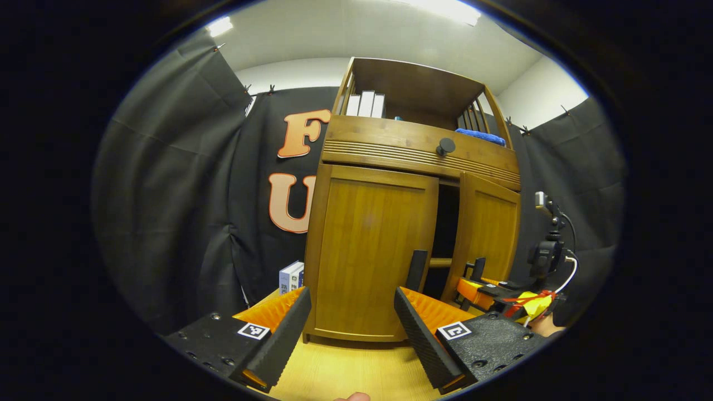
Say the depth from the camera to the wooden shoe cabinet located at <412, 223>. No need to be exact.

Around 36 cm.

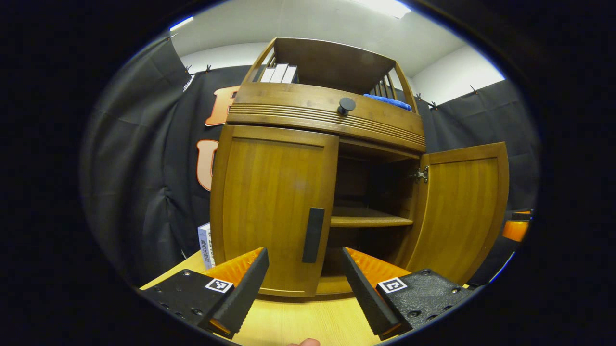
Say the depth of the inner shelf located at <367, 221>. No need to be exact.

Around 36 cm.

